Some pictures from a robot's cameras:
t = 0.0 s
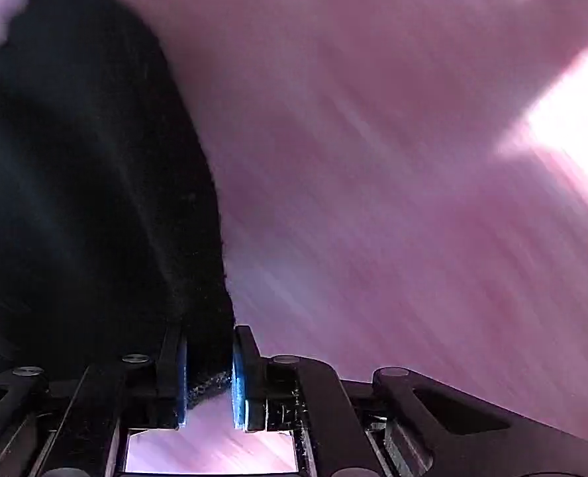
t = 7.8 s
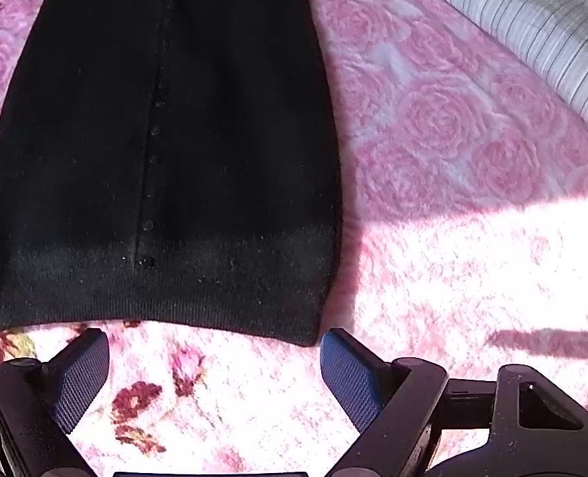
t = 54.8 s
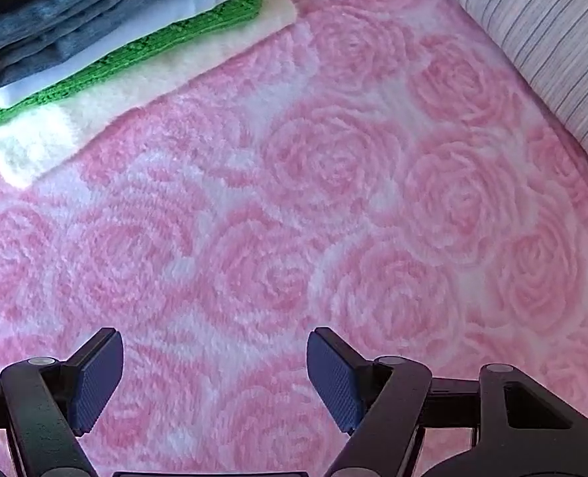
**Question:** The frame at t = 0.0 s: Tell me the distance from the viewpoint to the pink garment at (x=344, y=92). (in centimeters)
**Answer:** about 22.8 cm

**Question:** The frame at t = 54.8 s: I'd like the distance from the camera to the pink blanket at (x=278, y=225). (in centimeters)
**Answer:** about 41.6 cm

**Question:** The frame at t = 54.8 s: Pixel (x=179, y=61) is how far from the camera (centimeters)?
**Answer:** about 41.0 cm

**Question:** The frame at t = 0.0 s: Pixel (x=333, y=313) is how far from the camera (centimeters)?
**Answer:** about 22.1 cm

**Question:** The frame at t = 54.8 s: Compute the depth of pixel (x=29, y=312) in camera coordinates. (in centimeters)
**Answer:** about 35.3 cm

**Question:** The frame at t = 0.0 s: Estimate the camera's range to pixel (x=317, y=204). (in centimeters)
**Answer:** about 23.3 cm

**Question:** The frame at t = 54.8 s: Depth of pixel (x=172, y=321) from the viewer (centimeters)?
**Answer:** about 37.5 cm

